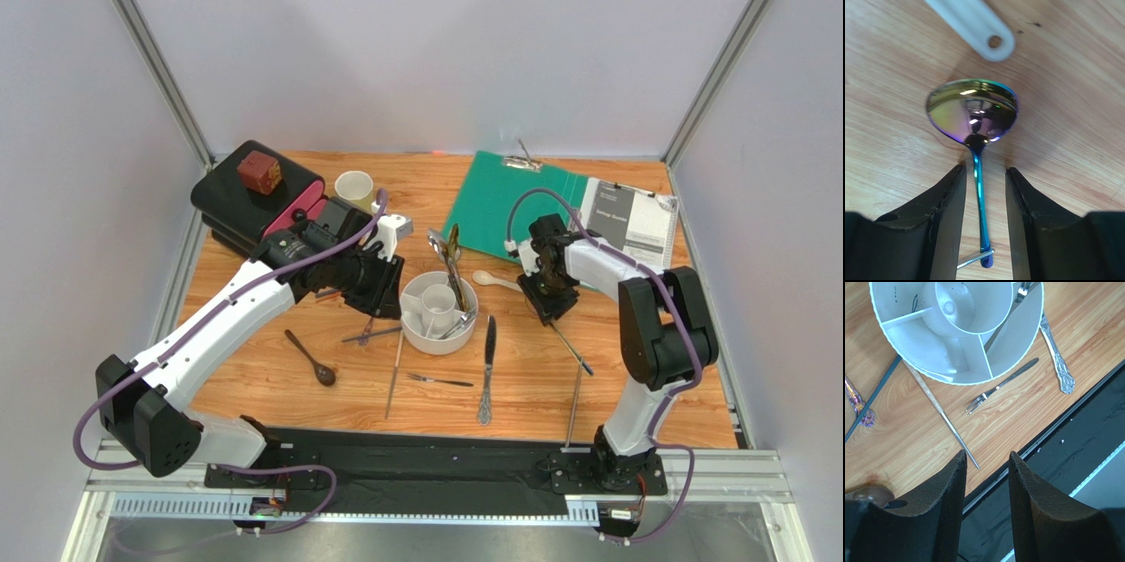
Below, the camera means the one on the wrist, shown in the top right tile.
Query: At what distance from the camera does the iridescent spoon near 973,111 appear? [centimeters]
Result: Measured from the camera, the iridescent spoon near 973,111 is 11.0 centimetres away.
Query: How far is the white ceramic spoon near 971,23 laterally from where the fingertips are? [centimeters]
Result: The lateral shift required before the jaws line up with the white ceramic spoon near 971,23 is 0.5 centimetres left.
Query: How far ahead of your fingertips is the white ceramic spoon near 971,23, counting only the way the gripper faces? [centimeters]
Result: Projected onto the approach axis, the distance from the fingertips to the white ceramic spoon near 971,23 comes to 0.9 centimetres.
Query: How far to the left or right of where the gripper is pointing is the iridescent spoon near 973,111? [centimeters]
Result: In the left-right direction, the iridescent spoon near 973,111 is displaced from the claw by 0.5 centimetres left.
